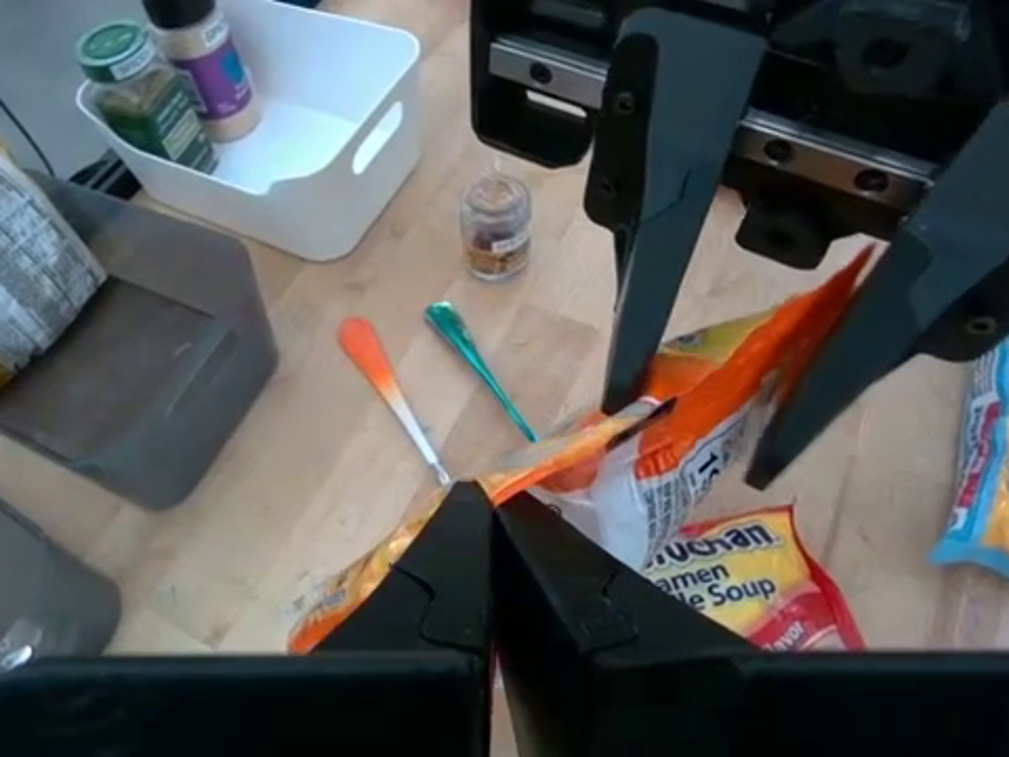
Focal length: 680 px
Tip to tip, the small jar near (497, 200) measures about 62 millimeters.
